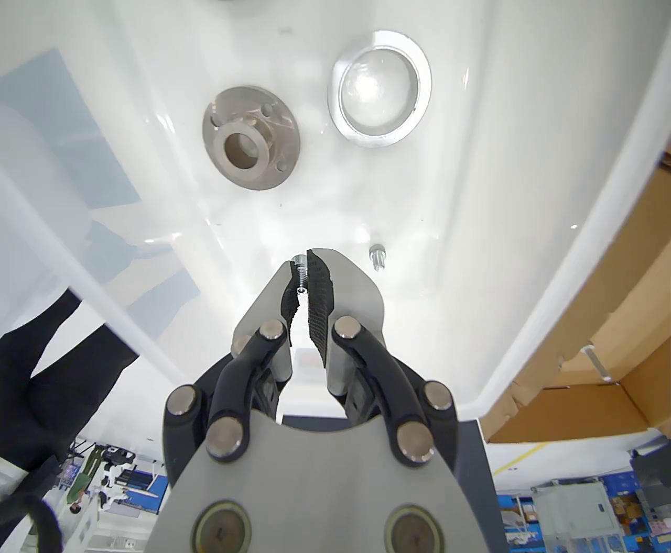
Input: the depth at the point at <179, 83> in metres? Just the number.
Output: 0.132
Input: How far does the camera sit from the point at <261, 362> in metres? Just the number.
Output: 0.078
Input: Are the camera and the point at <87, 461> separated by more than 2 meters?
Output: Yes
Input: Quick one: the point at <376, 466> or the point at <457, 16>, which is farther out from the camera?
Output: point at <457, 16>
